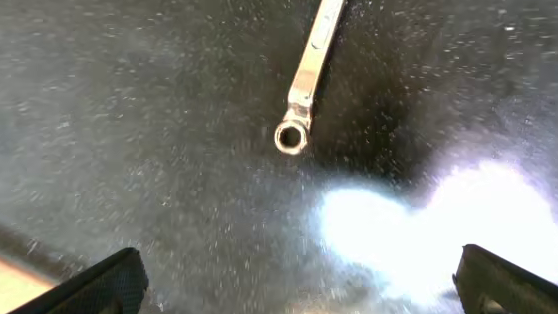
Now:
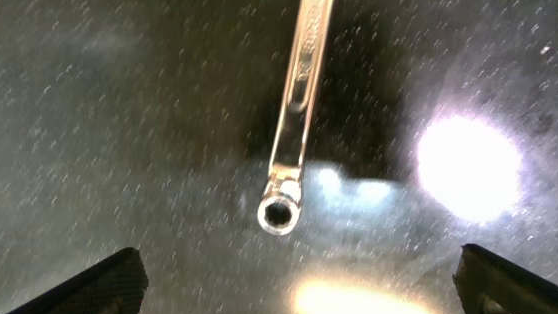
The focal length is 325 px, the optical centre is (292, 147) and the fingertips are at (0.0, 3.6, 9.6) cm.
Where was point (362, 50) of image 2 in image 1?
[371, 18]
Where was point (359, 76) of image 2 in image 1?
[366, 37]
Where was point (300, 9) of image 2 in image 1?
out of view
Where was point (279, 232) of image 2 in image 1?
[289, 153]
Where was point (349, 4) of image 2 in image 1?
out of view
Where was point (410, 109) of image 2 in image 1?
[403, 66]
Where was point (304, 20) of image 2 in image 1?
out of view
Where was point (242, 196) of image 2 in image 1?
[264, 127]
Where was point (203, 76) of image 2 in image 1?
[252, 28]
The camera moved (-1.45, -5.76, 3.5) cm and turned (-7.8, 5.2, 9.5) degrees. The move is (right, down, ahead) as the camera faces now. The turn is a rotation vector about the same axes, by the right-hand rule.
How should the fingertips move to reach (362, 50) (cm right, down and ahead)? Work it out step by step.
In image 1: (371, 18)
Lens distortion: small
With the camera's turn undone = (371, 18) rotated by (7.8, -5.2, -9.5) degrees = (318, -44)
Shift in y = -44 - 50 = -94 px
Pixels from centre = -44 - 147 = -191 px
Depth = (focal length * move down - pixels from centre * move ahead) / shift = (325 * (-5.76) - (-191) * 3.5) / (-94) = (-1872 - (-668.5)) / (-94) = -1203.5 / (-94) = 12.8 cm
Right of the camera = (x - centre x) * depth / focal length = (362 - 292) * 12.8 / 325 = 2.8 cm
Down from the camera = (y - centre y) * depth / focal length = (50 - 147) * 12.8 / 325 = -3.8 cm
From the fingertips = (right, down, depth) - fingertips = (2.8, -3.8, 12.8) - (0.0, 3.6, 9.6) = (2.8, -7.4, 3.2) cm
Between the fingers? no
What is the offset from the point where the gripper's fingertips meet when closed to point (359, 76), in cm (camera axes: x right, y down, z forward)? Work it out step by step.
In image 1: (366, 37)
Lens distortion: small
With the camera's turn undone = (366, 37) rotated by (7.8, -5.2, -9.5) degrees = (315, -22)
Shift in y = -22 - 76 = -98 px
Pixels from centre = -22 - 147 = -169 px
Depth = (focal length * move down - pixels from centre * move ahead) / shift = (325 * (-5.76) - (-169) * 3.5) / (-98) = (-1872 - (-591.5)) / (-98) = -1280.5 / (-98) = 13.1 cm
Right of the camera = (x - centre x) * depth / focal length = (359 - 292) * 13.1 / 325 = 2.7 cm
Down from the camera = (y - centre y) * depth / focal length = (76 - 147) * 13.1 / 325 = -2.9 cm
From the fingertips = (right, down, depth) - fingertips = (2.7, -2.9, 13.1) - (0.0, 3.6, 9.6) = (2.7, -6.5, 3.5) cm
Between the fingers? no
